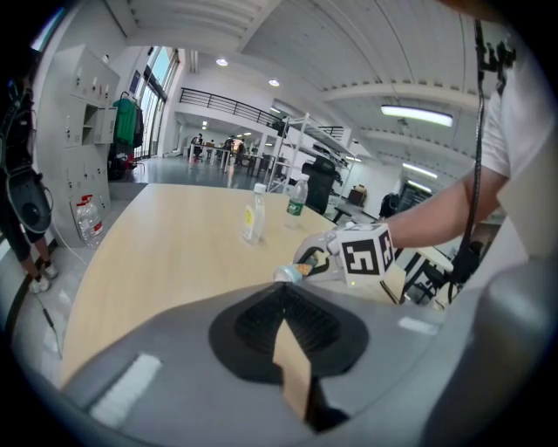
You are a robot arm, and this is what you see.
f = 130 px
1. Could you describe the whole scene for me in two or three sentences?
A wide-angle view looks over a light wooden table in a large, bright indoor space with lockers on the left and a railed upper level in the background. Two plastic bottles stand on the table, and a person's arm reaches in from the right beside a cube with black-and-white markers. Other people and furniture can be seen farther back.
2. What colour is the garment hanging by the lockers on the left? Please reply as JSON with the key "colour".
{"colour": "green"}
3. which one closer to camera, pixel (250, 209) or pixel (339, 148)?
Pixel (250, 209).
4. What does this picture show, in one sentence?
It shows a fisheye view of a person's arm reaching over a wooden table with bottles on it, in a spacious room with lockers and a railed upper level.
5. Would you say pixel (163, 244) lies more than 10 cm from where the camera is?
Yes.
6. Please tell me the depth of the point seen at (289, 272) as seen from the camera. Measure in centimeters.
24.9 cm.
